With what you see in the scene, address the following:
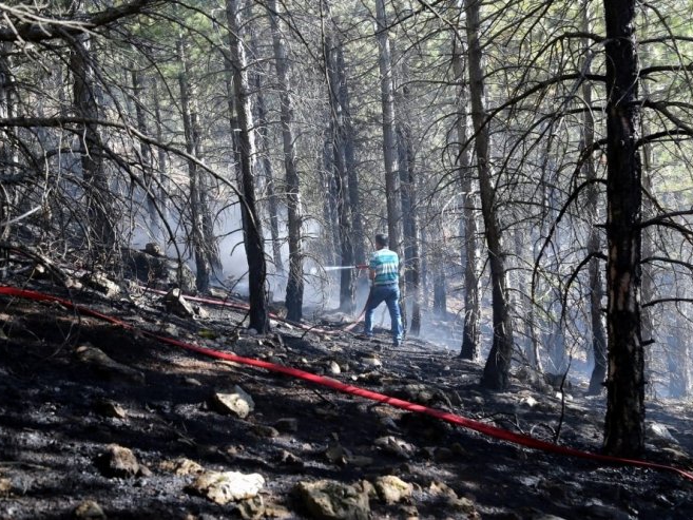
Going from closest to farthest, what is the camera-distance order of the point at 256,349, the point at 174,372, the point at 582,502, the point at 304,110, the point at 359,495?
the point at 359,495 < the point at 582,502 < the point at 174,372 < the point at 256,349 < the point at 304,110

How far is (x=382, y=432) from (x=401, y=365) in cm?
533

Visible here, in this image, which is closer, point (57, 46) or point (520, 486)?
point (57, 46)

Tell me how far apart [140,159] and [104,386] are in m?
1.84

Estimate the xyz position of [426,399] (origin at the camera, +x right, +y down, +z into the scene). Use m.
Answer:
(0.77, 1.34, 5.81)

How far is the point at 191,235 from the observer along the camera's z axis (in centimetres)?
364

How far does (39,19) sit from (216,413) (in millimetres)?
3019

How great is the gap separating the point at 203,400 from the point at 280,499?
60.9 inches

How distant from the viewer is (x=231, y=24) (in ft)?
27.7

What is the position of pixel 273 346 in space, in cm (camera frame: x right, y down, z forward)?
(-92, 110, 766)

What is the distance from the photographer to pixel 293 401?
16.7ft

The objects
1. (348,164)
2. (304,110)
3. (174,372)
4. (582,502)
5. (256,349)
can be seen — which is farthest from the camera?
(348,164)

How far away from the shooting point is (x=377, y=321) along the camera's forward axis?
25.1m

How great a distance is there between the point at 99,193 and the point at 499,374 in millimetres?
6152

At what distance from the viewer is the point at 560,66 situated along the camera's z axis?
4.24 meters

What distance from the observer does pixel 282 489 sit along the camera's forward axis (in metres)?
3.33

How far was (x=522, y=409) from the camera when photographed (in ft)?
24.6

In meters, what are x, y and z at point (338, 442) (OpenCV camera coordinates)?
(-0.06, 1.31, 4.32)

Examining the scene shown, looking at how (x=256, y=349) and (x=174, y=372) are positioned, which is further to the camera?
(x=256, y=349)

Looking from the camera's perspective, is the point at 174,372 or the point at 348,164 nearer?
the point at 174,372

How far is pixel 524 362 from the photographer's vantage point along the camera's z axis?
765 cm

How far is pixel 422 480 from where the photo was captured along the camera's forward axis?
3.88 m

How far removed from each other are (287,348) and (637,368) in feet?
15.8
